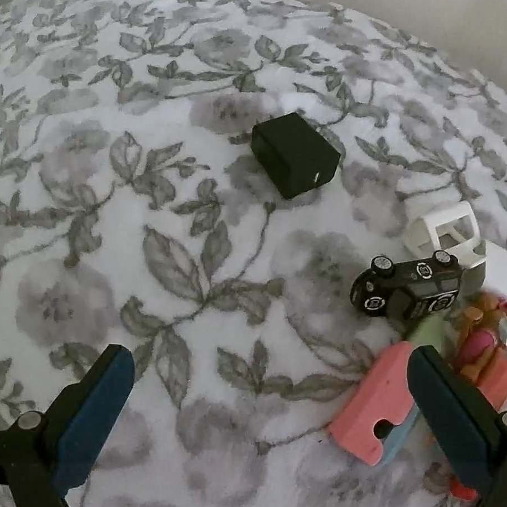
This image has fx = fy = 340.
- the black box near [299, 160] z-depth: 0.208 m.
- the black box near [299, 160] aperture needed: 0.045 m.
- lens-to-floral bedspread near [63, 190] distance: 0.214 m.
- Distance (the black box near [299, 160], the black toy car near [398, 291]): 0.099 m.
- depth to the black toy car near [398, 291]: 0.179 m.
